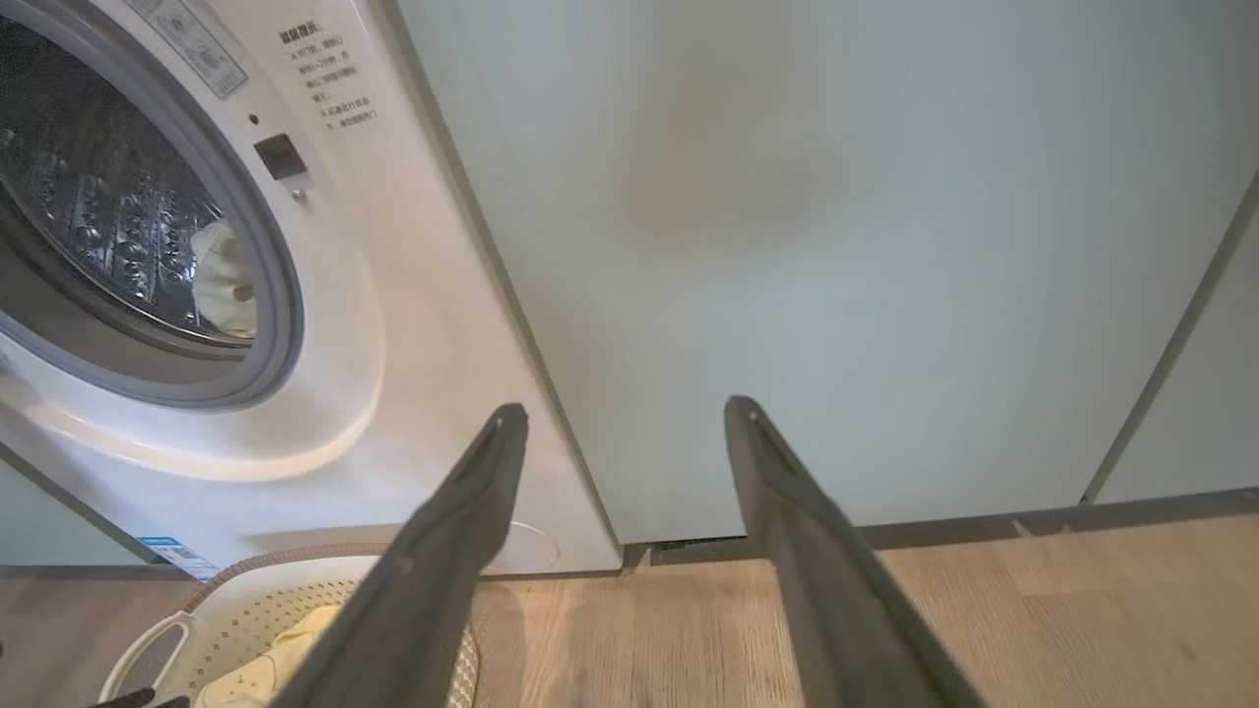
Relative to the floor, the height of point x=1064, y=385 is 24 cm.
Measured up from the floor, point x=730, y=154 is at 44 cm.
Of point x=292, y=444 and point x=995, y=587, point x=292, y=444 is higher.
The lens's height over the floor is 52 cm.
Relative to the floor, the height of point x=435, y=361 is 34 cm.
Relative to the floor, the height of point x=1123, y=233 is 36 cm.
